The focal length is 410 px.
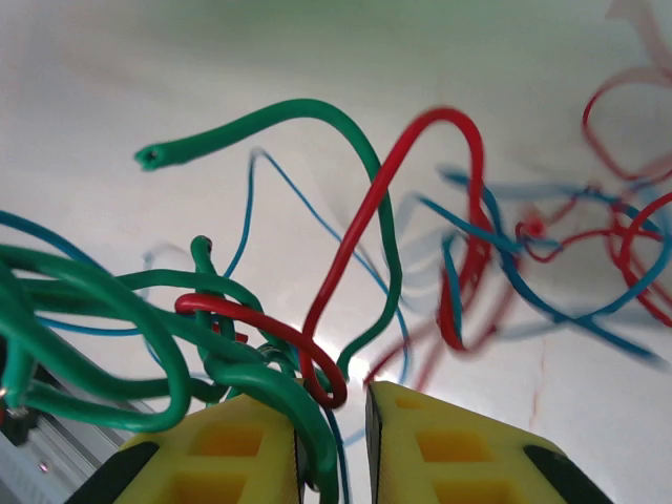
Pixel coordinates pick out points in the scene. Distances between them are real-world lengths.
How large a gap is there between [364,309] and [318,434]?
142 millimetres

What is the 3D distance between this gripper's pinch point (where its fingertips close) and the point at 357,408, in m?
0.124

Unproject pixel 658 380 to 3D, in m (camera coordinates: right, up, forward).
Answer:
(0.121, -0.048, 0.153)

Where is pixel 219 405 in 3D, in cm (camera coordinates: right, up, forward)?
(-2.1, -2.9, 7.7)

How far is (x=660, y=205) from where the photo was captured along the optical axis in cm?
15.3

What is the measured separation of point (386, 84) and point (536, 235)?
0.330ft

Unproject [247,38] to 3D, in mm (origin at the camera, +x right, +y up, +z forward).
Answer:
(-51, 127, 243)

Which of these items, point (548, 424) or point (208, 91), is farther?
point (208, 91)

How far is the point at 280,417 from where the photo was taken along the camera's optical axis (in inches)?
2.82

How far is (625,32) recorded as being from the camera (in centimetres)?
15.8

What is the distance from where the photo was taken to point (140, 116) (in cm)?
28.6

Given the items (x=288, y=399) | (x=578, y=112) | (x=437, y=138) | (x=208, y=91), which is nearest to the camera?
(x=288, y=399)

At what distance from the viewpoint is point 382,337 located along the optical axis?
0.203 m

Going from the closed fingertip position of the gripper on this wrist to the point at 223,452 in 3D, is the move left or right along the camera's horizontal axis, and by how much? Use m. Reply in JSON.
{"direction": "left", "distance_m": 0.021}

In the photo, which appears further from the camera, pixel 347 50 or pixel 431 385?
pixel 347 50

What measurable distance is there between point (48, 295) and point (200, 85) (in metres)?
0.233

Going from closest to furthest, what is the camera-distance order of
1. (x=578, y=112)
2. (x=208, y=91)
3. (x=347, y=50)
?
(x=578, y=112), (x=347, y=50), (x=208, y=91)

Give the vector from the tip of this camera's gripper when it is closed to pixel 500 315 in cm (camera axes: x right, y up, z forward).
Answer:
(7.1, 0.6, 8.4)

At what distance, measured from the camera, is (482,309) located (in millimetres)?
182

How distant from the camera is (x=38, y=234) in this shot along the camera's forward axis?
1.122ft

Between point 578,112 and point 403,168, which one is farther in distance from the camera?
point 403,168

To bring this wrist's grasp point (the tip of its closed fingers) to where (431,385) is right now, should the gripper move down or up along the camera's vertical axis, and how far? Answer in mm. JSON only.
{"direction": "down", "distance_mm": 29}

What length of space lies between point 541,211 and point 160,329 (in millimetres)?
160

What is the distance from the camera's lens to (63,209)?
1.074ft

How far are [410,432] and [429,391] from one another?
133 mm

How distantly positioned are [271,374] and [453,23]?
186mm

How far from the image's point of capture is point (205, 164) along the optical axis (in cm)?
25.6
